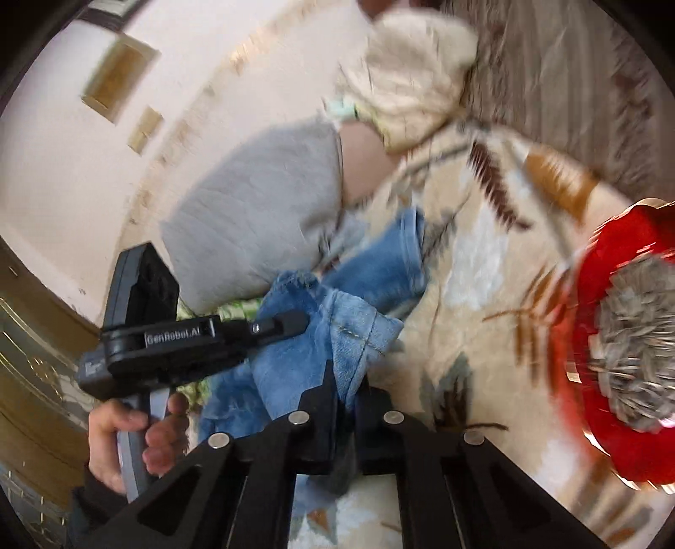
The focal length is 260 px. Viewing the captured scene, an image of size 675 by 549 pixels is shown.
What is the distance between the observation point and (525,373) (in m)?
0.163

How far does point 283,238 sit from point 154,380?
0.377 metres

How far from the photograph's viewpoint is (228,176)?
1.689 ft

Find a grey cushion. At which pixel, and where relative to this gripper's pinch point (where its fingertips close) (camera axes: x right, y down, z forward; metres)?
[261, 202], offset (-0.163, -0.227, 0.354)

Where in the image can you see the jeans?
(320, 350)

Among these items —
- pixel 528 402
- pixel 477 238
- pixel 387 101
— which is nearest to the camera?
pixel 528 402

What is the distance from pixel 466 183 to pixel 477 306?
0.664 ft

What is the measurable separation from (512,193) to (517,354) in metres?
0.203

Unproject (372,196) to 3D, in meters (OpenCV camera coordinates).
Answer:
(0.067, -0.220, 0.536)

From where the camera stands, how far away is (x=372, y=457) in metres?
0.065

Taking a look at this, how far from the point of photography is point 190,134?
63.9cm

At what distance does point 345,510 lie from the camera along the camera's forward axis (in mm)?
199

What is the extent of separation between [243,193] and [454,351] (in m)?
0.501

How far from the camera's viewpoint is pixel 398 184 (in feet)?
1.544

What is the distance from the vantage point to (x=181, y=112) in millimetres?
576

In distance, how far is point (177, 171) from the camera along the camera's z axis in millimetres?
706

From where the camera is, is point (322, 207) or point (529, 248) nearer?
point (529, 248)

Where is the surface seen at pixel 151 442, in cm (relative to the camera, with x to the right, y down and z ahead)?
(-13.8, 10.5, 12.8)

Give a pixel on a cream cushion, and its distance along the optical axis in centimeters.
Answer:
[413, 80], 37.5 centimeters

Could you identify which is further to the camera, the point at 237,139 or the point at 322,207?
the point at 237,139
